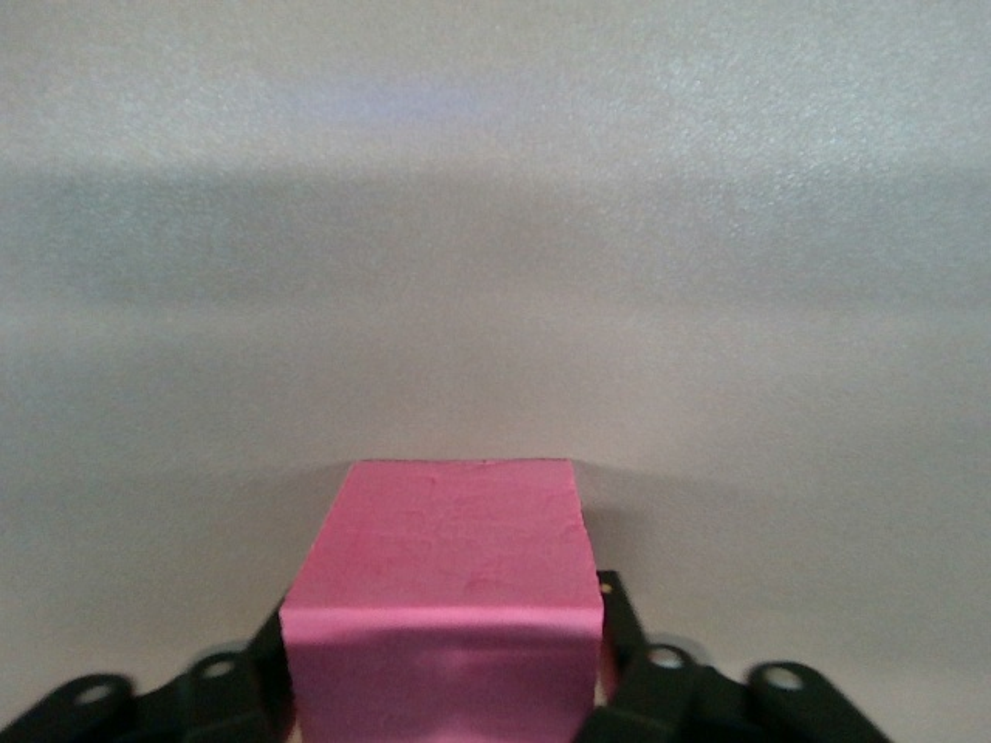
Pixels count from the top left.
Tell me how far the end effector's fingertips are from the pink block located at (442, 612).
5.7 centimeters
